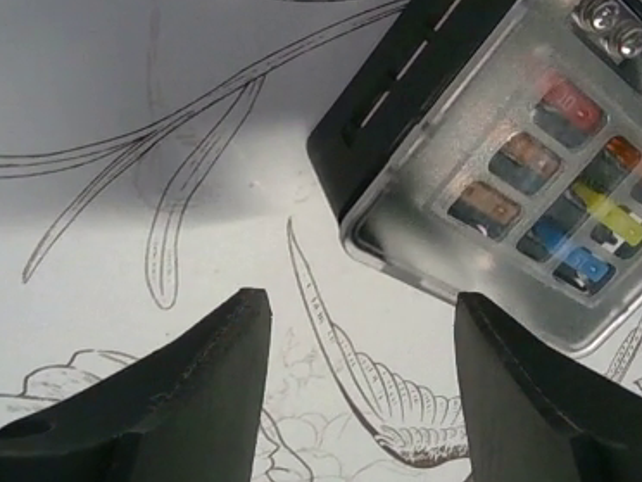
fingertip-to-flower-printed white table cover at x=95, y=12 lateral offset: 0.05 meters to the left
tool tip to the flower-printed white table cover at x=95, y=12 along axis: 0.03 meters
